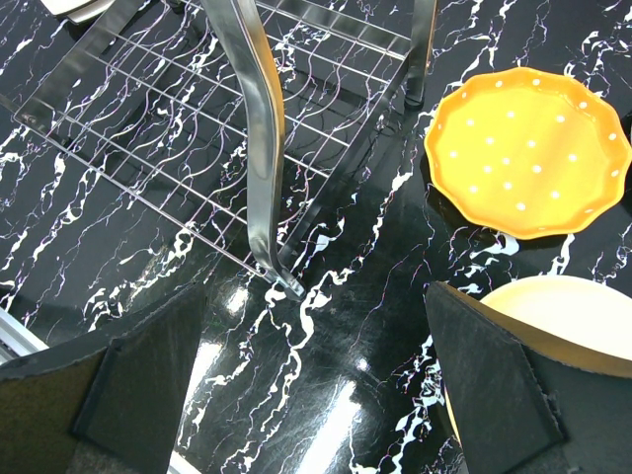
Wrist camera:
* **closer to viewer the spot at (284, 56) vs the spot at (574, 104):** The spot at (574, 104).
